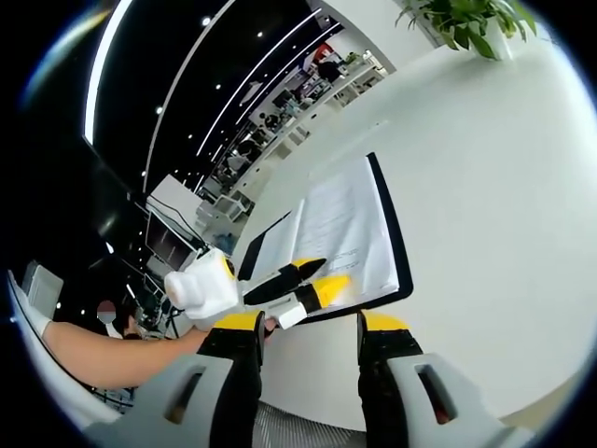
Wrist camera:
Next: depth of the surface at column 311, row 324 minus depth of the surface at column 209, row 284. Tell me briefly.
Answer:
71 mm, approximately.
How far is the surface at column 345, row 378 located from the surface at column 427, row 196? Tell me briefly.
Answer:
Straight line: 227 mm.
What's the distance from my viewpoint to the surface at column 209, row 282? Answer in a sentence.
Answer:
I'd say 167 mm.
Give me the depth of the surface at column 427, row 196. Tell me briefly.
Answer:
Maybe 210 mm.
Quick one: depth of the surface at column 238, row 227? Tell me briefly.
Answer:
Approximately 3556 mm.
What distance is the surface at column 253, row 363 from the camera at? Tell me briefly.
Answer:
About 63 mm from the camera.
Tell me the distance from the viewpoint to the surface at column 345, row 378. Tell me briefly.
Answer:
Estimated at 152 mm.
How far off is the surface at column 253, row 363 from the surface at column 209, row 284? Tell me briefly.
Answer:
Around 127 mm.
